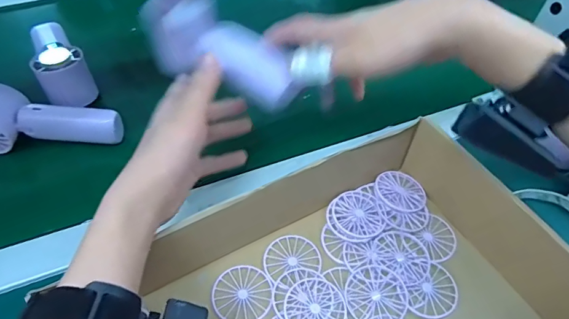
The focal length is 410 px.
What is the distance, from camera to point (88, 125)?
0.433 m

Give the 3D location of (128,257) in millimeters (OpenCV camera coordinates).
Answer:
(-95, 60, 252)

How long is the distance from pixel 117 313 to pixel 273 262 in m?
0.161

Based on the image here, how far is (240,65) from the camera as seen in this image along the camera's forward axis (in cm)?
34.7

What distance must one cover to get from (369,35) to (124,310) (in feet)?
0.755

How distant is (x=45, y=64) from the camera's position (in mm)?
453

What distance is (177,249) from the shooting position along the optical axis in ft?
1.210

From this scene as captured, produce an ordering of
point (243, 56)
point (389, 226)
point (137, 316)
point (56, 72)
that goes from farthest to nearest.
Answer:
1. point (56, 72)
2. point (389, 226)
3. point (243, 56)
4. point (137, 316)

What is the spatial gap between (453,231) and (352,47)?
0.690ft

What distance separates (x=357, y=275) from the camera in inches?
14.12

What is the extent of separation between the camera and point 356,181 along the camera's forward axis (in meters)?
0.421

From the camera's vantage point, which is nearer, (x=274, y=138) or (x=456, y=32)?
(x=456, y=32)

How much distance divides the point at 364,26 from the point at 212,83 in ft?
0.379

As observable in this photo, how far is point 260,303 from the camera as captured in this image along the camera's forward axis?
1.128ft

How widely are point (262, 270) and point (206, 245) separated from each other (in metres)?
0.059

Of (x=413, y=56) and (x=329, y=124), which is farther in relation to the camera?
(x=329, y=124)

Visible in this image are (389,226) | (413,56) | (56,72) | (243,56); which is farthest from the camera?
(56,72)

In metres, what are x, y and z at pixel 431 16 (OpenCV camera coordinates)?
(0.094, -0.092, 0.266)

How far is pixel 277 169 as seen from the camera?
433 mm

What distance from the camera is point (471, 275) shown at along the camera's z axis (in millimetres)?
376

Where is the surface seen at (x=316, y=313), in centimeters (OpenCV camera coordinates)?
(2.6, 12.5, 33.6)

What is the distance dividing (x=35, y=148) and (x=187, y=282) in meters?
0.273

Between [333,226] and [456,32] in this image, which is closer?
[456,32]
